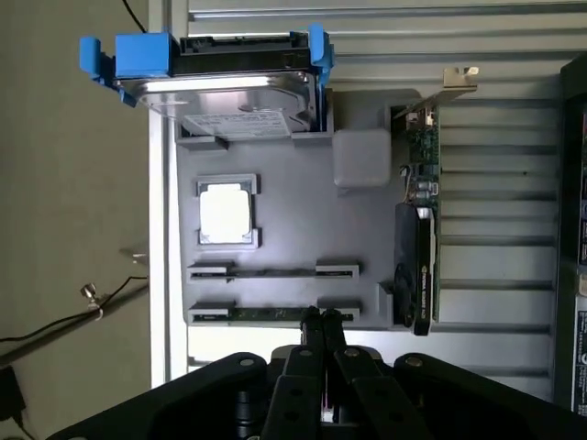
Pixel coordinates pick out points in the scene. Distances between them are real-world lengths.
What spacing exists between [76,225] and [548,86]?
4.432 feet

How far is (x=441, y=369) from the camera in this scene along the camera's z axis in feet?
0.326

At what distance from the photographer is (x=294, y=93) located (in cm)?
18.7

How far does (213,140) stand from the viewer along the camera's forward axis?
0.940 feet

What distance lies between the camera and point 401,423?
0.236ft

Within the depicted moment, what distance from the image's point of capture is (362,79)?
12.52 inches

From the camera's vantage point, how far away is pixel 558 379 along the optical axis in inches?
11.91

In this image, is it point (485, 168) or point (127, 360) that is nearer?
point (485, 168)

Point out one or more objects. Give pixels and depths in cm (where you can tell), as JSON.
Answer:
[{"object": "upright graphics card", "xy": [420, 247], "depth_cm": 24.1}, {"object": "square silver processor", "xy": [225, 213], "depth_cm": 31.1}, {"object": "loose cable", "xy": [60, 321]}, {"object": "grey holder tray", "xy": [303, 220], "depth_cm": 31.9}]

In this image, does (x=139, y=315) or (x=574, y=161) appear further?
(x=139, y=315)

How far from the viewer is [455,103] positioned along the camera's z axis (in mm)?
313

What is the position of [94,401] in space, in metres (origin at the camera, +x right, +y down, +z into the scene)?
(-0.697, 0.621, 1.251)

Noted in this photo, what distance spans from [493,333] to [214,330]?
25.3 centimetres

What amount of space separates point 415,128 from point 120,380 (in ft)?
4.414

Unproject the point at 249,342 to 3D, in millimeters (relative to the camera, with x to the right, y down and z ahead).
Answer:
(-40, 109, 333)

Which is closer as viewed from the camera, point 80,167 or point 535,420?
point 535,420

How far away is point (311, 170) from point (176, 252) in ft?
0.482

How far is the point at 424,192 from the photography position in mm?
247
